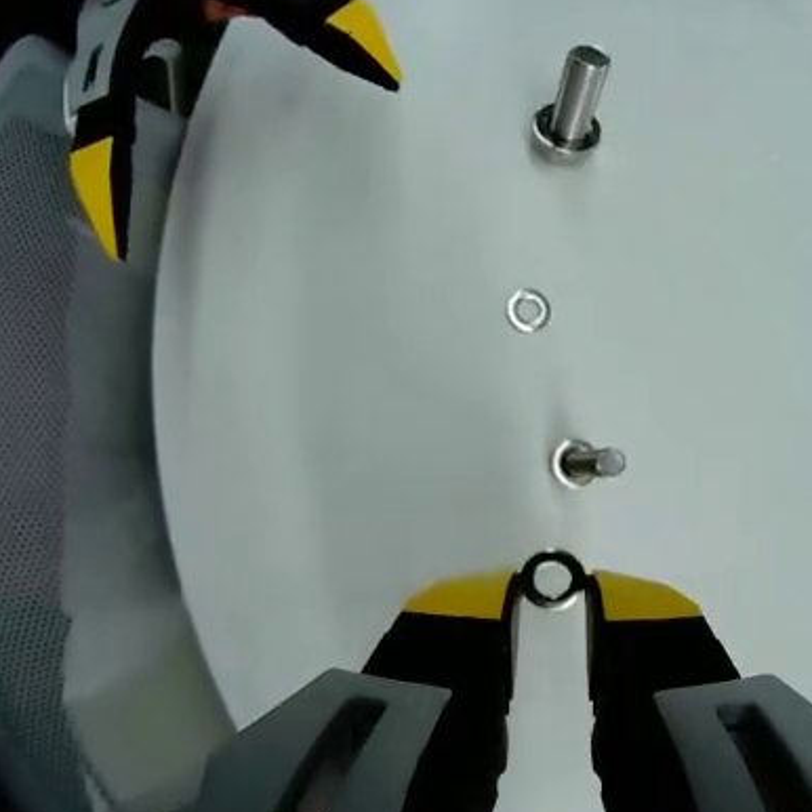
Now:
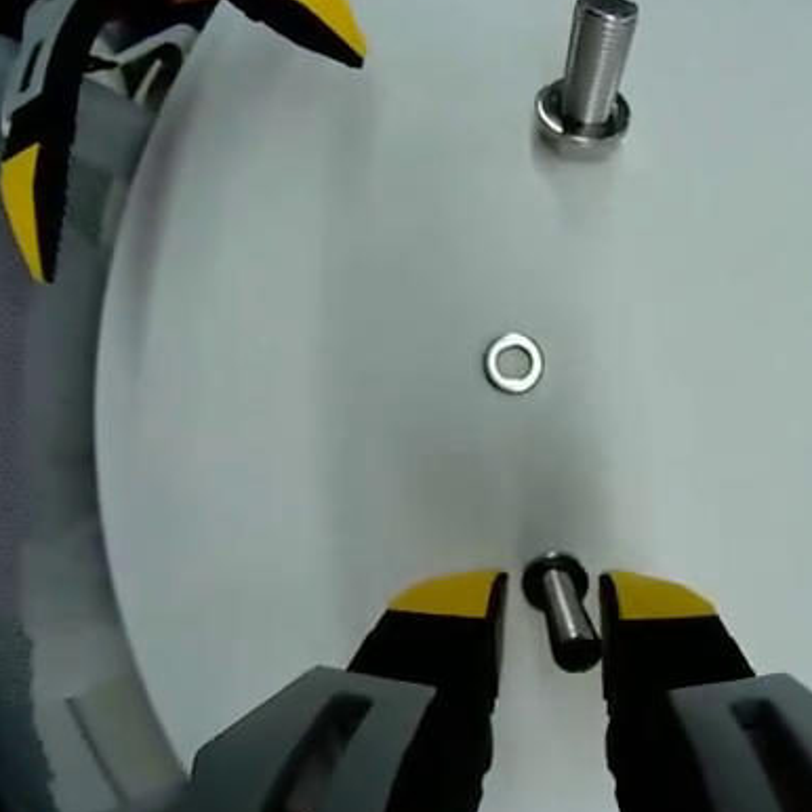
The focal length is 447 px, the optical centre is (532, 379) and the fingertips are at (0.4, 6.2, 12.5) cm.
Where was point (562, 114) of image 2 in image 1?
[551, 132]
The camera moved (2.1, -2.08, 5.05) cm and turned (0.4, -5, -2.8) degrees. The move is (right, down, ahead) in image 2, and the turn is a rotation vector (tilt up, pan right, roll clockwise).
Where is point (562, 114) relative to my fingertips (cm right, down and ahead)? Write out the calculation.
Match in image 1: (551, 132)
Lens distortion: large, but it has little effect on this depth
With the camera's turn undone = (551, 132) rotated by (-0.4, 5, 2.8) degrees = (602, 136)
Parallax in x = 602 - 562 = 40 px
Pixels from centre = 602 - 532 = 70 px
Depth = (focal length * move right - pixels from centre * move ahead) / parallax = (447 * 2.1 - 70 * 5.05) / 40 = (938.7 - 353.5) / 40 = 585.2 / 40 = 14.6 cm
Right of the camera ≈ 1.1 cm
Down from the camera ≈ -9.9 cm
Offset = (right, down, depth) - fingertips = (1.1, -9.9, 14.6) - (0.4, 6.2, 12.5) = (0.7, -16.1, 2.1) cm
Between the fingers? no
